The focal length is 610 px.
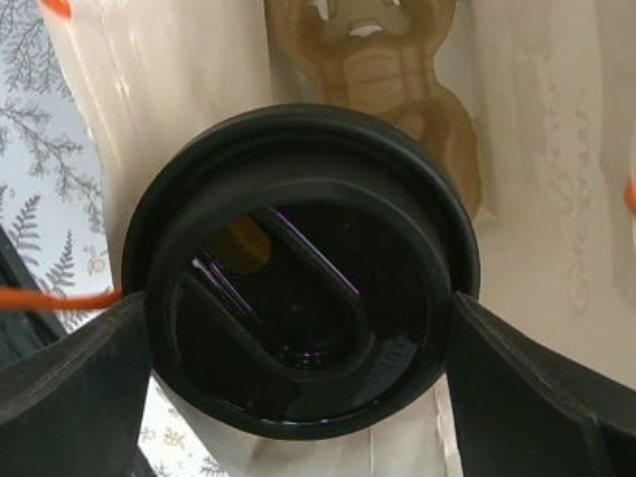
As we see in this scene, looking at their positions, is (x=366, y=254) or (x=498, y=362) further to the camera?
(x=366, y=254)

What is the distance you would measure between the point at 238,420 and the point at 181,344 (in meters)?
0.03

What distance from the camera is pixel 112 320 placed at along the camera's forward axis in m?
0.12

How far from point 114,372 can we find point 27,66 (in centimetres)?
31.3

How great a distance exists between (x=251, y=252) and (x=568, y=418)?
0.08 metres

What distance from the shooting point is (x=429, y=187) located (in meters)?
0.14

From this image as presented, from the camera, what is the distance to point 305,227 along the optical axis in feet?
0.44

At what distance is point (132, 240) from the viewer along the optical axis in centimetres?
14.1

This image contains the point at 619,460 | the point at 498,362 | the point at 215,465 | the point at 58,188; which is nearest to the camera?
the point at 619,460

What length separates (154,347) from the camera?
140mm

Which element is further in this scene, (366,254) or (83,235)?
(83,235)

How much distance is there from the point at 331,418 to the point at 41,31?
32.0 cm

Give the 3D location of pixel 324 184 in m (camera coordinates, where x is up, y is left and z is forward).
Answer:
(0.011, -0.001, 0.124)

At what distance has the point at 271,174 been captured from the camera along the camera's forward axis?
127 millimetres

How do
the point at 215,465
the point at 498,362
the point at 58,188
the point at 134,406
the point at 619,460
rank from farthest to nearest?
the point at 215,465 > the point at 58,188 > the point at 134,406 > the point at 498,362 > the point at 619,460

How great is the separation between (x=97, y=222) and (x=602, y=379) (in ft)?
1.14

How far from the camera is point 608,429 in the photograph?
70 mm

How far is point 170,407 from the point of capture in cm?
40.9

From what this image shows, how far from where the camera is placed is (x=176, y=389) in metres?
0.15

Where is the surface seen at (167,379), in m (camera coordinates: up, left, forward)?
(-0.034, 0.036, 0.145)

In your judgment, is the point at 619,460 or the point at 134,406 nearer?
the point at 619,460

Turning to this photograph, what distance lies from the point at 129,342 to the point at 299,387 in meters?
0.04

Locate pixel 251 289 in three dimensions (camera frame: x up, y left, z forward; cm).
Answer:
(-1.2, 1.5, 14.1)
